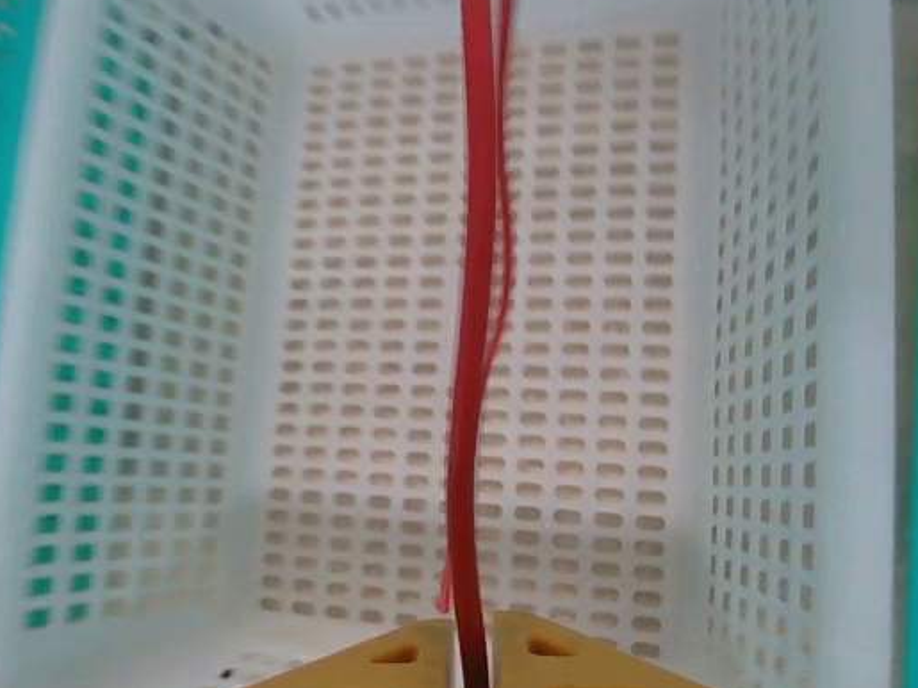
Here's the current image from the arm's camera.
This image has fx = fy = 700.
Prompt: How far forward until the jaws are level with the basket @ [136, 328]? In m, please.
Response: 0.188 metres

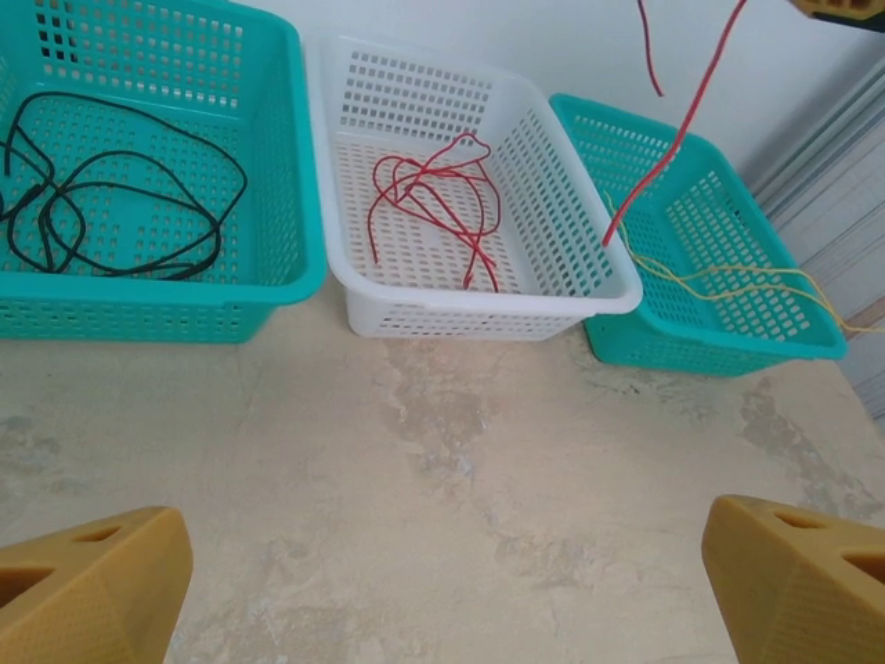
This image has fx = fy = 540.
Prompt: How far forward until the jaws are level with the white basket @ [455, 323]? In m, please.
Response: 0.325 metres

